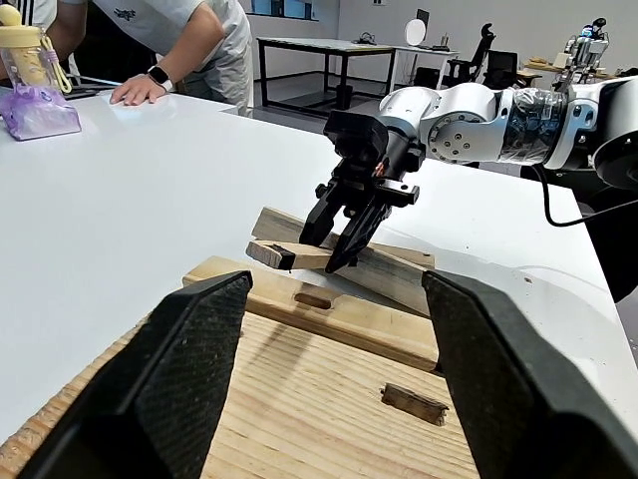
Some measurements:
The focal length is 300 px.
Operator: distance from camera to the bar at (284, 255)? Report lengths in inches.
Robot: 7.9 in
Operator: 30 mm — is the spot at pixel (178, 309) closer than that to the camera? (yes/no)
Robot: no
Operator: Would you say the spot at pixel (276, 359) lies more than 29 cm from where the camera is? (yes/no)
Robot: no
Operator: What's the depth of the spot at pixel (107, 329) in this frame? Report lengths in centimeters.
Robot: 24.3 cm
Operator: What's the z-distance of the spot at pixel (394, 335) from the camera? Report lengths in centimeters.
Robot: 22.2 cm
